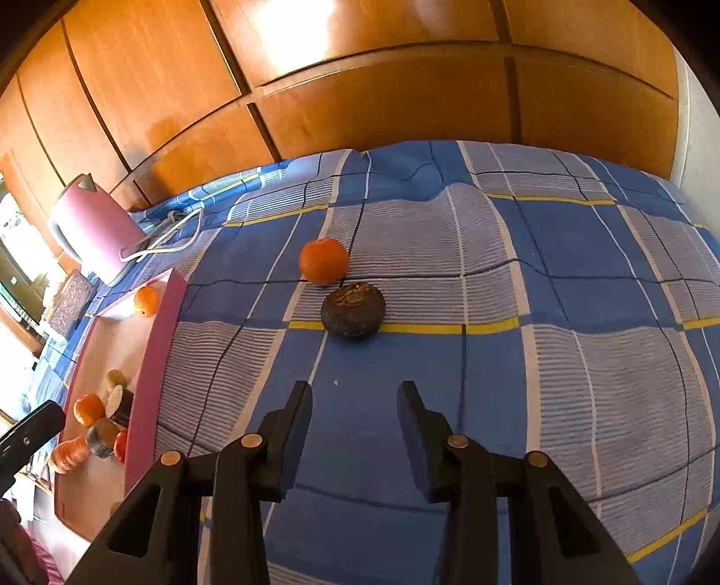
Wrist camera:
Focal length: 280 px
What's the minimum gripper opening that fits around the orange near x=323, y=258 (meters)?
Probably around 0.039 m.
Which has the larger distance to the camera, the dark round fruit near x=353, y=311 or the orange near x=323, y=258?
I think the orange.
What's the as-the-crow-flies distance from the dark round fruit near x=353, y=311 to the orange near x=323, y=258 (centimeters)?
Roughly 5.7 cm in a straight line.
